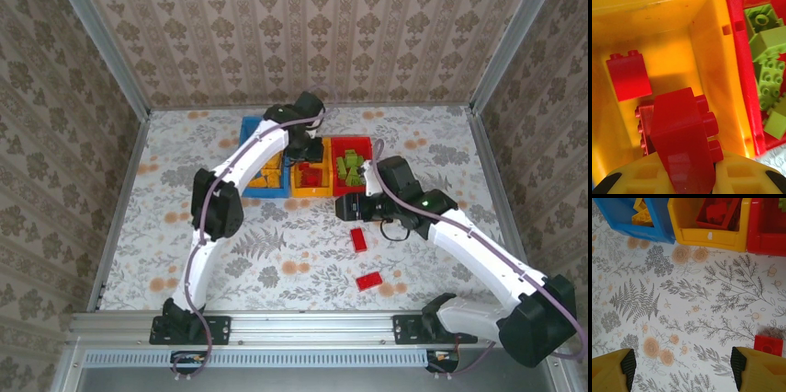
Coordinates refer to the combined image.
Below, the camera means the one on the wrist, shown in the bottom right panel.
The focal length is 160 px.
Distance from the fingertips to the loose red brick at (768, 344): 15.5 centimetres.
